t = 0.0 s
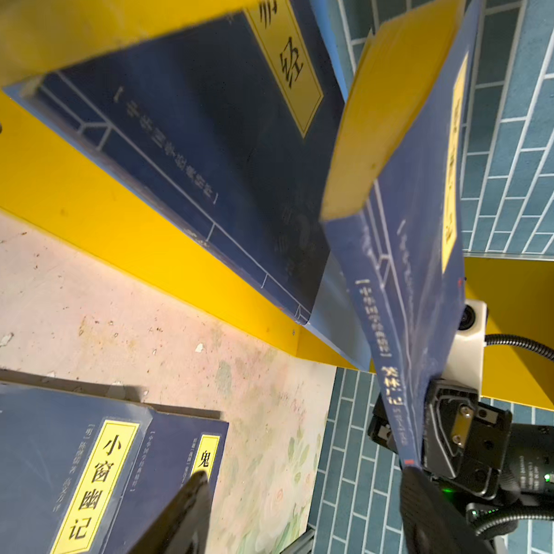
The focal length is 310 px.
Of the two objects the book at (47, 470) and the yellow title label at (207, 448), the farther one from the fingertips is the yellow title label.
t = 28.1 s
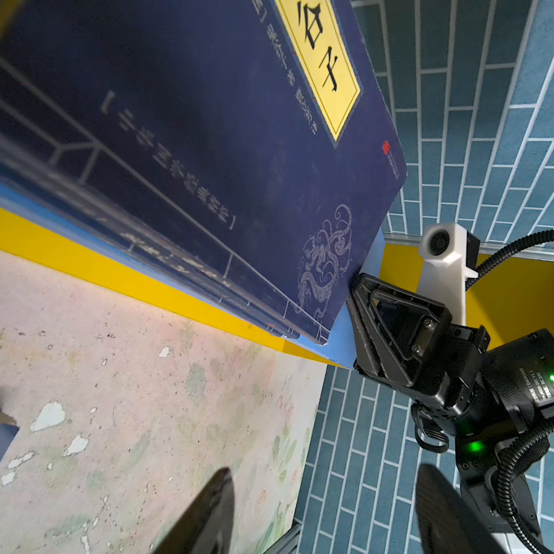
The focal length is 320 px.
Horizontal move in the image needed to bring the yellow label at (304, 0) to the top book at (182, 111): left.
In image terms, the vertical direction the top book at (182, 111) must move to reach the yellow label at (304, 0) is up.
